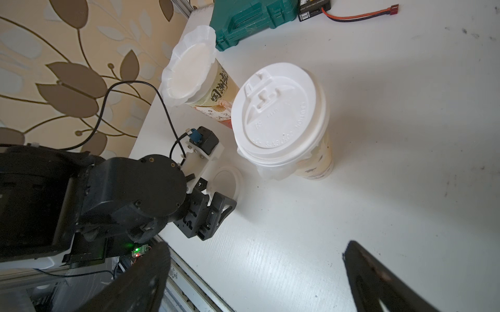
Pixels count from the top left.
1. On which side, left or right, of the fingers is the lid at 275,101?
Right.
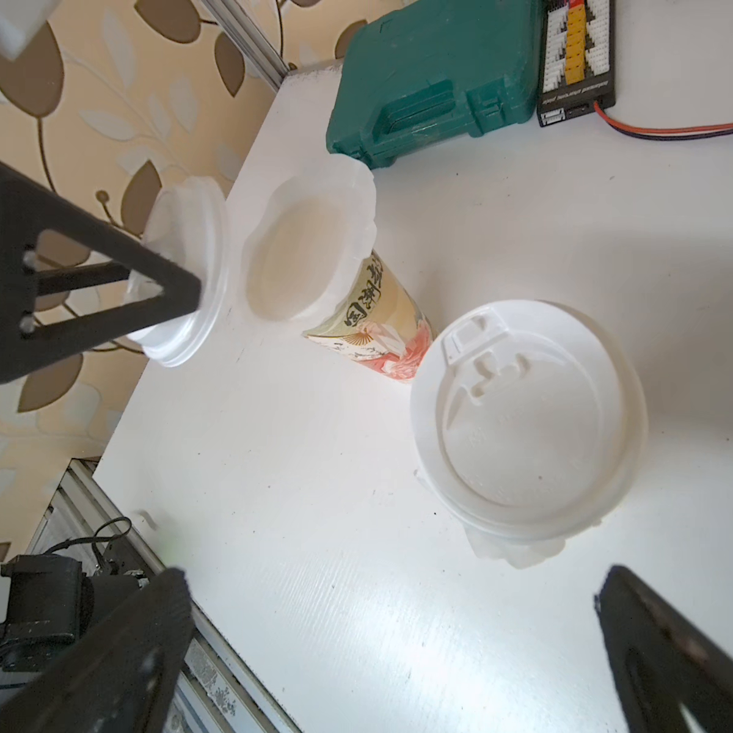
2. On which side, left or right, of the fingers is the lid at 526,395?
Right.
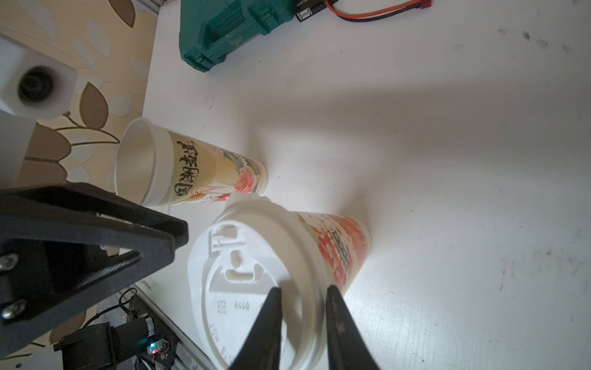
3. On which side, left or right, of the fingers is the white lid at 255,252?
Left.
